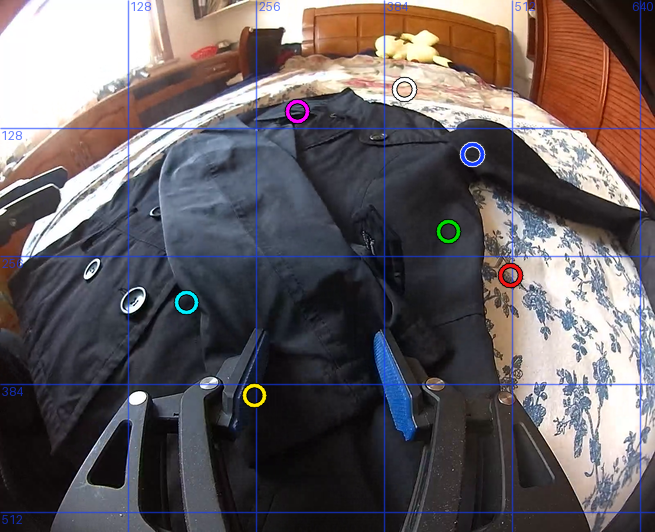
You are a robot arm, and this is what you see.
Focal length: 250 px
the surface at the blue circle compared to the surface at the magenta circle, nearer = surface at the blue circle
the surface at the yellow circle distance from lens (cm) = 8.3
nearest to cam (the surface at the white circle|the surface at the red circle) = surface at the red circle
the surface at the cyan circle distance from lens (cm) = 13.9
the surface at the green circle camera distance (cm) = 16.1
